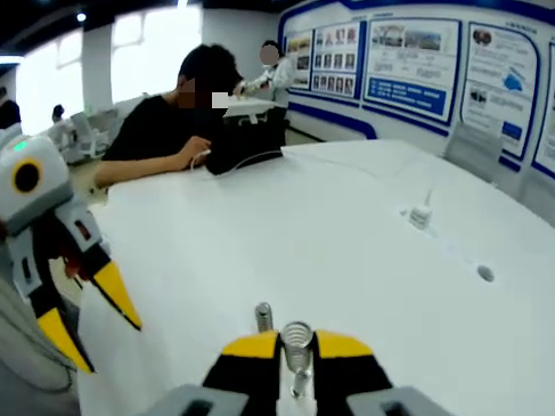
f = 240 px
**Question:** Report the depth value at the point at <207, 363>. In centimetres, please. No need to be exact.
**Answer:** 20 cm

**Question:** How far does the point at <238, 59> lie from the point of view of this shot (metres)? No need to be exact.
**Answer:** 3.88 m

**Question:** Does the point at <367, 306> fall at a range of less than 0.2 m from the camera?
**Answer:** Nope

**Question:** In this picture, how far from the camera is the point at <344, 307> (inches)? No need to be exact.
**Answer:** 10 in

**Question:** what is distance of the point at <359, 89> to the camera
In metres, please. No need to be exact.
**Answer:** 2.54 m

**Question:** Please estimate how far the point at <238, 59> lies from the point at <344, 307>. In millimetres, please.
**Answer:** 4722 mm

